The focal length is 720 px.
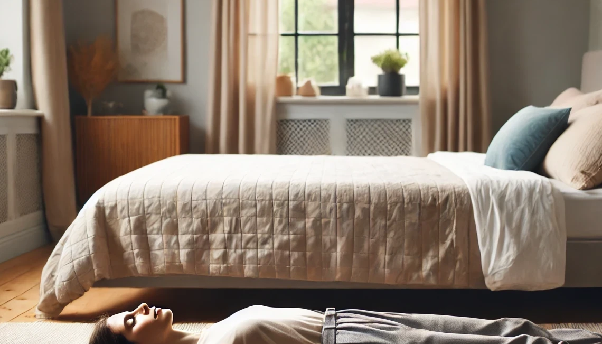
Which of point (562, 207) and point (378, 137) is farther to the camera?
point (378, 137)

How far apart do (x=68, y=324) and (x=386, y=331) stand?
141cm

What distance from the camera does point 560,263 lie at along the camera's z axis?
260 centimetres

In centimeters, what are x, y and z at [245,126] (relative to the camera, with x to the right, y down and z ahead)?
(-37, -31, 498)

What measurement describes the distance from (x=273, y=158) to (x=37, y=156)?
1.67 metres

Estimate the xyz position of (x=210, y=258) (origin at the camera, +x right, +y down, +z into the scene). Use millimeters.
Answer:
(-334, 321, 2692)

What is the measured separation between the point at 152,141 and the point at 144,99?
0.49 m

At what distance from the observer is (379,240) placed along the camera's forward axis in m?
2.64

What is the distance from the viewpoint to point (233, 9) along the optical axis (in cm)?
496

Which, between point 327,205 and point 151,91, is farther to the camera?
point 151,91

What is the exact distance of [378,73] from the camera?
513 centimetres

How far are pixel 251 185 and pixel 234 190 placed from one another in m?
0.06

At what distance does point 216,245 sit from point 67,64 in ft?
9.25

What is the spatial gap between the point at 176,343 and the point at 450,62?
3.39 m

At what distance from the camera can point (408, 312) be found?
9.56 feet

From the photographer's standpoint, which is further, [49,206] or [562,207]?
[49,206]

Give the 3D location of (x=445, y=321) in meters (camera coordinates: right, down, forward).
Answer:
(0.41, 0.42, 1.99)

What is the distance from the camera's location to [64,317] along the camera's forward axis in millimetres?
2863

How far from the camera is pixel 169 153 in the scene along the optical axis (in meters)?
4.79

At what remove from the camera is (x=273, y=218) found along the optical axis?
105 inches

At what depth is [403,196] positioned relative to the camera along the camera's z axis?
8.73 feet
